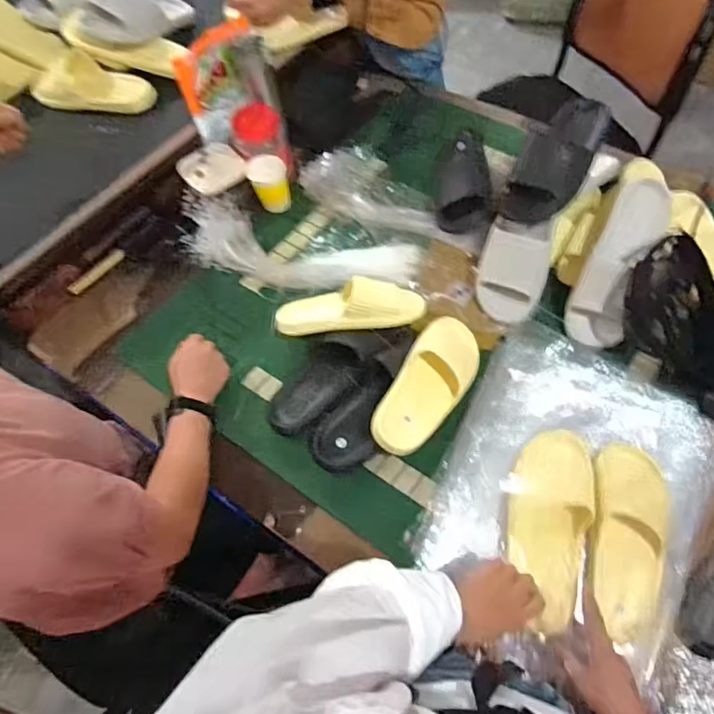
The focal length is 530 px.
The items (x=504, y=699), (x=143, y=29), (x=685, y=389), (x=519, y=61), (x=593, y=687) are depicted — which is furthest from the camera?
(x=519, y=61)

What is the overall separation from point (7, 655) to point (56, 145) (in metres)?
1.090

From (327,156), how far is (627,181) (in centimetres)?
53.0

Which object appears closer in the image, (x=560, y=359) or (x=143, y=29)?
(x=560, y=359)

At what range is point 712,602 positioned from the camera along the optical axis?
556mm

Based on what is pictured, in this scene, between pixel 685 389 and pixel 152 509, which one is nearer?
pixel 152 509

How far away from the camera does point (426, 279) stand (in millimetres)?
924

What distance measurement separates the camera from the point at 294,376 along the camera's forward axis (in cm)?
86.3

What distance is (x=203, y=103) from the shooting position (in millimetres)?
1034

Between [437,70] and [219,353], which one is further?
[437,70]

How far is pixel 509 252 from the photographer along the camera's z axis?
82.4 centimetres

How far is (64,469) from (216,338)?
1.110 feet

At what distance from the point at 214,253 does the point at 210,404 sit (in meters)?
0.293

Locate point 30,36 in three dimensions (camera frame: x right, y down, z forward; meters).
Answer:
(-0.614, -0.613, 1.166)

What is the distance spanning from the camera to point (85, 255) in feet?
3.363

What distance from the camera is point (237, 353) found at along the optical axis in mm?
897

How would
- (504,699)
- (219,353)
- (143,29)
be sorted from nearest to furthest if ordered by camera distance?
(504,699), (219,353), (143,29)

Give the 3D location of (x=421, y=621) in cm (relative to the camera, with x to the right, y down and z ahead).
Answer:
(5.6, 22.2, 42.6)

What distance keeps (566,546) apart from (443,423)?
0.760 ft

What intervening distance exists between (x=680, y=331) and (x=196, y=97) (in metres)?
0.915

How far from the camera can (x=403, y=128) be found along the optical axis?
1119mm

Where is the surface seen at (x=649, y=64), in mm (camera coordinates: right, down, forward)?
(731, -719, 1278)

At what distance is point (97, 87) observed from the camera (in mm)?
1111
